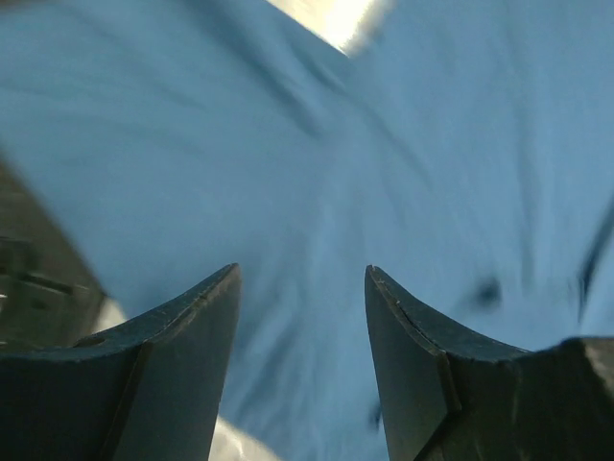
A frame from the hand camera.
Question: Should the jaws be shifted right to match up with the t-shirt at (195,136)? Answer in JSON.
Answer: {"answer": false}

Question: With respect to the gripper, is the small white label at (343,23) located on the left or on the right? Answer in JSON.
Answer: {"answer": "right"}

